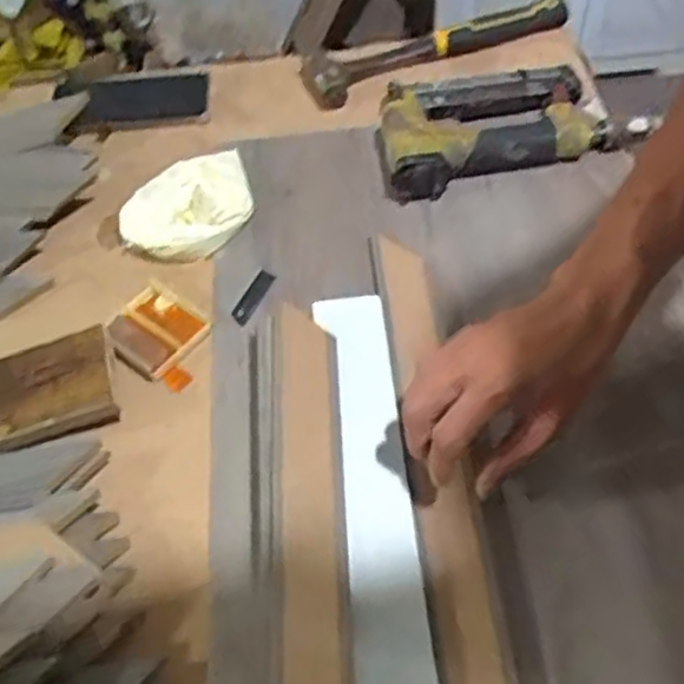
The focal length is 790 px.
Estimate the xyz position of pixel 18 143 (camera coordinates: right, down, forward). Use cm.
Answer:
(-30.6, -18.7, 73.2)

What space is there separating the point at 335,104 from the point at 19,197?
12.55 inches

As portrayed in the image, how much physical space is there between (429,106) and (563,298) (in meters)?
0.339

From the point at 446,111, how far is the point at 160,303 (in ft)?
1.051

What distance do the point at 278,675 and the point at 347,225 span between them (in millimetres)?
395

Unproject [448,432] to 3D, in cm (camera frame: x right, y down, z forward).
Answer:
(6.1, 5.2, 45.7)

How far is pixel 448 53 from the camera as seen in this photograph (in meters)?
0.821

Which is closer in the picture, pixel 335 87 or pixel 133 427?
pixel 133 427

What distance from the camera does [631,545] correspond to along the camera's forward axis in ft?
1.649

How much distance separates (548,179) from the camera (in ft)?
2.306

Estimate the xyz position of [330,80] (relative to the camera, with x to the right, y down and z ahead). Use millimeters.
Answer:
(-12, -259, 789)

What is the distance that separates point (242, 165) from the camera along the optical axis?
0.731m

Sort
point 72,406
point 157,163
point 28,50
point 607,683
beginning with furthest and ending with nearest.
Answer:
1. point 28,50
2. point 157,163
3. point 72,406
4. point 607,683

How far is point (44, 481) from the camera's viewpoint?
525mm

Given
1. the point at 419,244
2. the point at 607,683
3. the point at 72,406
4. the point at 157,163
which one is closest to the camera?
the point at 607,683

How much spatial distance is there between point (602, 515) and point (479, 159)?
328mm

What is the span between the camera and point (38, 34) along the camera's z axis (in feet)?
6.410

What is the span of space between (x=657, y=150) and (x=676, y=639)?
28.6cm

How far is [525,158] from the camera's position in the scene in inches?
27.64

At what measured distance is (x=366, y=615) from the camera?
45.1 cm

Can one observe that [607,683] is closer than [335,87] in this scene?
Yes

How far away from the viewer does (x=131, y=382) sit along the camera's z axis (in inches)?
23.70

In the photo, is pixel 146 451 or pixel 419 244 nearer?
pixel 146 451
